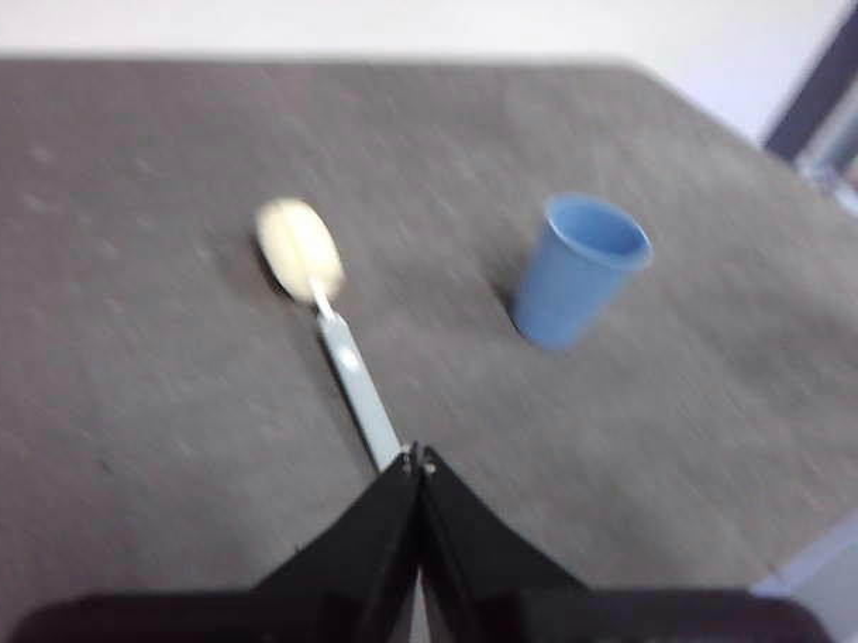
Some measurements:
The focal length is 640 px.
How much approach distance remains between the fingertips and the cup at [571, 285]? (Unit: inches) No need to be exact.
Looking down the gripper's axis, the fingertips are behind the cup at [571, 285] by 14 in.
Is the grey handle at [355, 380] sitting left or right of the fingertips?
Compared with the jaws, the grey handle at [355, 380] is off to the left.
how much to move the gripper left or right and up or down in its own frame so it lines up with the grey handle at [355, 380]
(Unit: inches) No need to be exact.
The sideways and vertical offset from the gripper's axis to the grey handle at [355, 380] is 2 in to the left and 4 in down.
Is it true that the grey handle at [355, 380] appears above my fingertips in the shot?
Yes.
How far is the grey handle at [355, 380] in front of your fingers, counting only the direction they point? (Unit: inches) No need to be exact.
The approach-axis offset between the TCP and the grey handle at [355, 380] is 12 in.
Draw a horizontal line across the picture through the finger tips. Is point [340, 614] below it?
Yes.
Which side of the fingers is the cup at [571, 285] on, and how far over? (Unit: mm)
The lateral shift required before the jaws line up with the cup at [571, 285] is 112 mm to the right.
